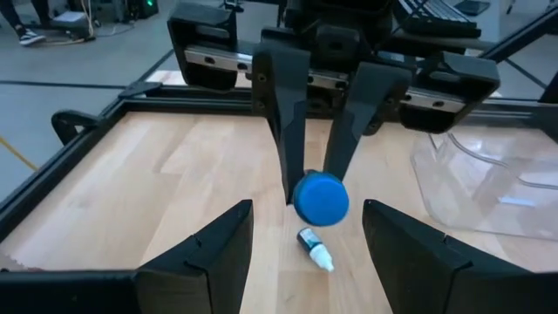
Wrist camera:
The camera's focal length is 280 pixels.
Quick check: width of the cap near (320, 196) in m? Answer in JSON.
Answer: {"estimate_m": 0.019}
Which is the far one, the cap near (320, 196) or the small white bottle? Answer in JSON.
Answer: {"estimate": "small white bottle"}
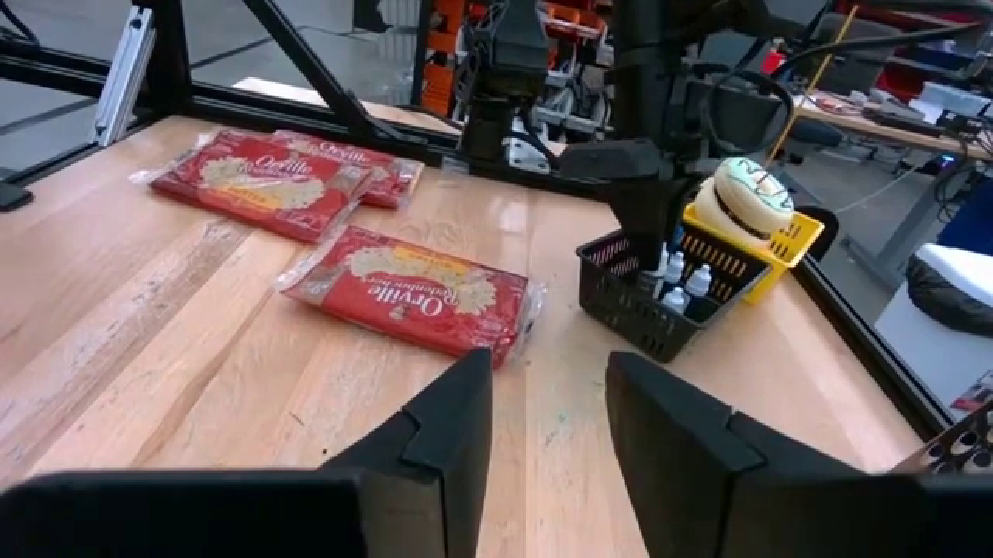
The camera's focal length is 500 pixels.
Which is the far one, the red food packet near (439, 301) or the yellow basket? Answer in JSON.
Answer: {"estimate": "yellow basket"}
